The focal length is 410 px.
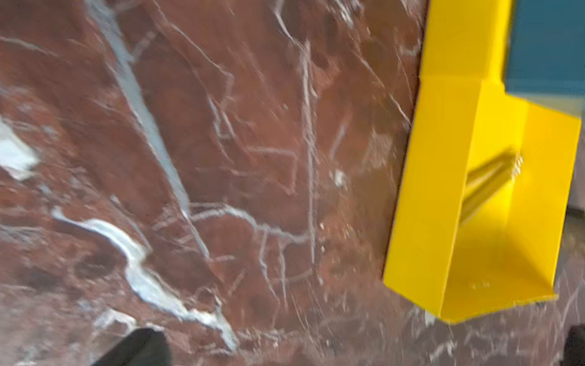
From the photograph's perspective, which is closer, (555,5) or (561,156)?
(555,5)

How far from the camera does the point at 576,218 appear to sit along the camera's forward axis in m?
0.456

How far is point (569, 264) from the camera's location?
554 mm

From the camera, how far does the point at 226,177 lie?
25.0 centimetres

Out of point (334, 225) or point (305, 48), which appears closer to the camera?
point (305, 48)

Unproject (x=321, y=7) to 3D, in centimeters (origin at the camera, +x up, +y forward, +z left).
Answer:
(10.8, 26.0, -1.9)

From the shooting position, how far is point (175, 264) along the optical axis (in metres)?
0.245

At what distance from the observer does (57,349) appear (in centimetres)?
22.4

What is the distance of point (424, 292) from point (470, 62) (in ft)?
0.514

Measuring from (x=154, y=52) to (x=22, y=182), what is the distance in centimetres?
7.6

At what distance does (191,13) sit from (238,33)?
2.7cm

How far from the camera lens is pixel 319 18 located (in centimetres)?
26.2

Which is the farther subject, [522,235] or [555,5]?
[522,235]

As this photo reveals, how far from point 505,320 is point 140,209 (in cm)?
42.1

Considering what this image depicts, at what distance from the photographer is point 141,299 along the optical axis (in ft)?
0.785

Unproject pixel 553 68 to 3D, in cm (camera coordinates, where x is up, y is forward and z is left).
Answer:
(6.4, 22.2, -15.8)

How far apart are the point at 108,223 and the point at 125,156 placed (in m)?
0.031

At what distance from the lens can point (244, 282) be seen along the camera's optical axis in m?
0.271

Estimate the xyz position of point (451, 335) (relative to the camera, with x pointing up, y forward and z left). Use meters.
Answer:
(-0.137, 0.408, -0.157)

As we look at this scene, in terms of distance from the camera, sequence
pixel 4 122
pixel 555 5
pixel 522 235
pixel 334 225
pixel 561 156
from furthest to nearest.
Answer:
1. pixel 522 235
2. pixel 561 156
3. pixel 334 225
4. pixel 555 5
5. pixel 4 122

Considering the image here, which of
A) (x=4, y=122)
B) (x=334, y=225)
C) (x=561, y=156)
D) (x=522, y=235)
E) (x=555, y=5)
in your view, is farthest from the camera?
(x=522, y=235)

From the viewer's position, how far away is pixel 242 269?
26.8 centimetres

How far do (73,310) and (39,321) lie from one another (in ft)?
0.042
